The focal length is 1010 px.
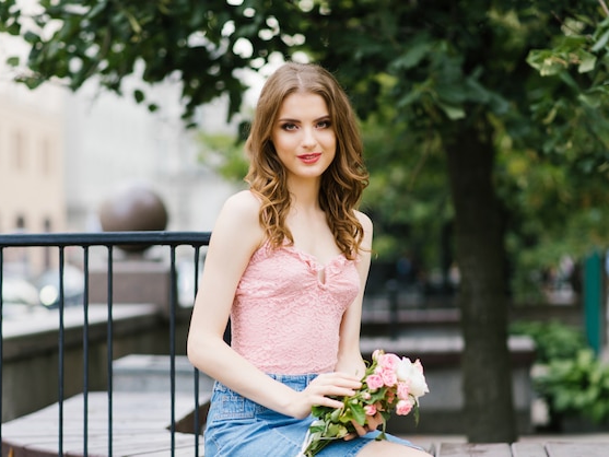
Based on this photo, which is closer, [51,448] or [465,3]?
[51,448]

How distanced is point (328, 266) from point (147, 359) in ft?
14.3

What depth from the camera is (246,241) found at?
9.43 feet

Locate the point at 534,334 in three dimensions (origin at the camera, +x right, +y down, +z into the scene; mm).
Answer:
(3262, 1499, 14421)

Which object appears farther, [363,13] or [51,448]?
[363,13]

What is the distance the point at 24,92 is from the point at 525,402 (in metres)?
47.3

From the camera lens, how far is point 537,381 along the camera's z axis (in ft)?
33.6

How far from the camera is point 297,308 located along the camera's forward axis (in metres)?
2.90

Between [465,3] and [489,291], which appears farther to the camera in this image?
[489,291]

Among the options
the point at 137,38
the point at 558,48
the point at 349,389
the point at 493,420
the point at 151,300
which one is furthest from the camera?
the point at 151,300

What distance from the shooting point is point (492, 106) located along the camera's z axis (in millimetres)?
5263

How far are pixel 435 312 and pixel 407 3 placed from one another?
11.0 metres

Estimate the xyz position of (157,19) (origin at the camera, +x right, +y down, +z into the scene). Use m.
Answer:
(-0.85, -1.22, 5.89)

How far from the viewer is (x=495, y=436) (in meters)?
7.08

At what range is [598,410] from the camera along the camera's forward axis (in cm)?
968

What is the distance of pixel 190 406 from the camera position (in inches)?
214

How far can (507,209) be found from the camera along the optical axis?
1591cm

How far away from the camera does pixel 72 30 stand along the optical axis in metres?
5.73

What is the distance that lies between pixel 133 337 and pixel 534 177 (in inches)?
246

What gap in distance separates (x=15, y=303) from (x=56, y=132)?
3886 cm

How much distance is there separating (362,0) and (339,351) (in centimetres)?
504

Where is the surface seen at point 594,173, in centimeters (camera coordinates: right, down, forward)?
(200, -38, 701)

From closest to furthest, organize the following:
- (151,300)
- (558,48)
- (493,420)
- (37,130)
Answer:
1. (558,48)
2. (493,420)
3. (151,300)
4. (37,130)
